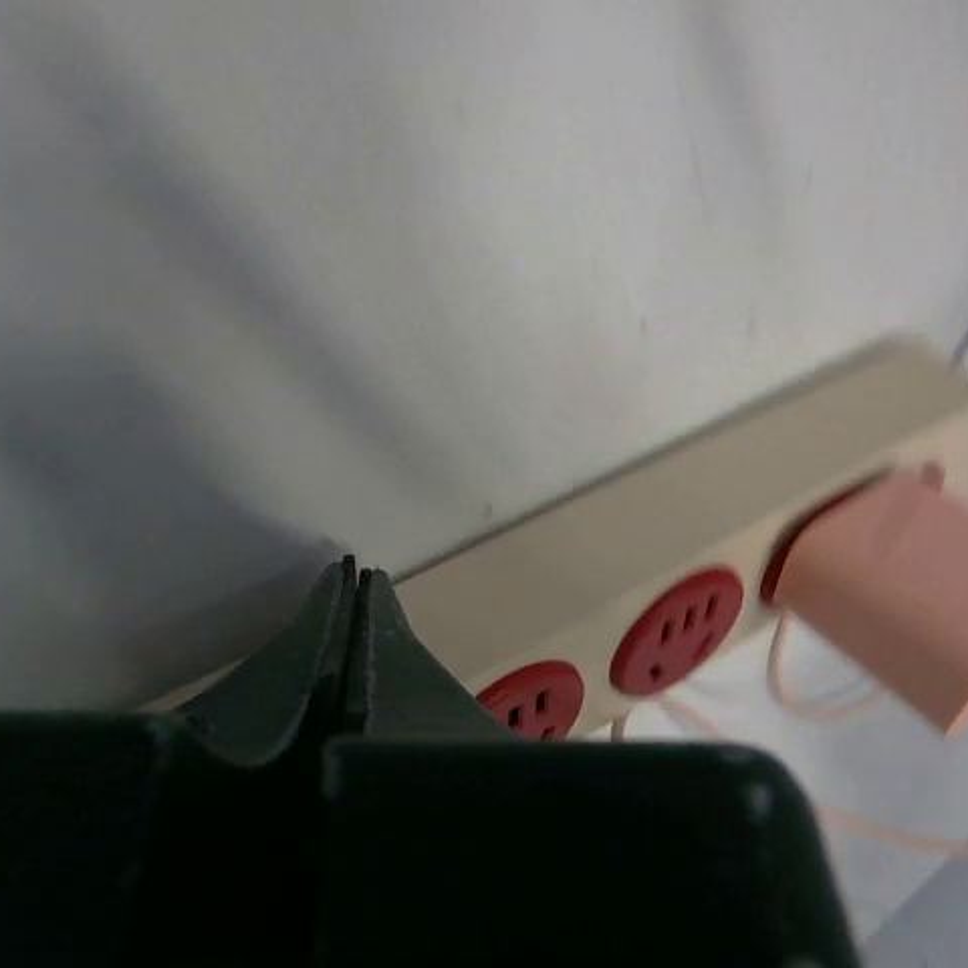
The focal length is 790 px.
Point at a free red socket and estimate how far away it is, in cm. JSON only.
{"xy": [688, 620], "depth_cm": 17.3}
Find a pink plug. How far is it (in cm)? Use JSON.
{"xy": [900, 573], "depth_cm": 17.0}
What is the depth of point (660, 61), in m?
0.137
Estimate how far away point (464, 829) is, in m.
0.031
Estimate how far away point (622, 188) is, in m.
0.147
